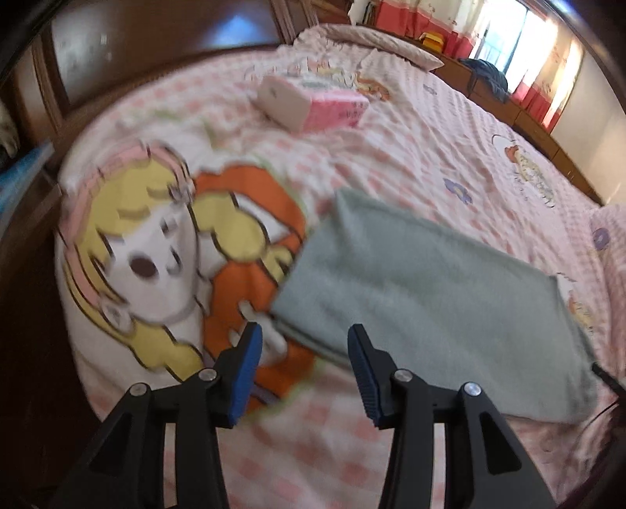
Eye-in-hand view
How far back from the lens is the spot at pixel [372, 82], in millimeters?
Its depth is about 480 mm.
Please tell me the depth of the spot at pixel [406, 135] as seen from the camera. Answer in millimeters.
It's 332 mm away.
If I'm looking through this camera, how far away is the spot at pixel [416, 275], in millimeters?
Maybe 185 mm.
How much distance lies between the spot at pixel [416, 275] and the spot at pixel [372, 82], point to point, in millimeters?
589 mm
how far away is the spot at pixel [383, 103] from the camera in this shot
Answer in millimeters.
That's 401 mm.
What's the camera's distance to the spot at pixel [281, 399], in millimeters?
About 147 mm from the camera.
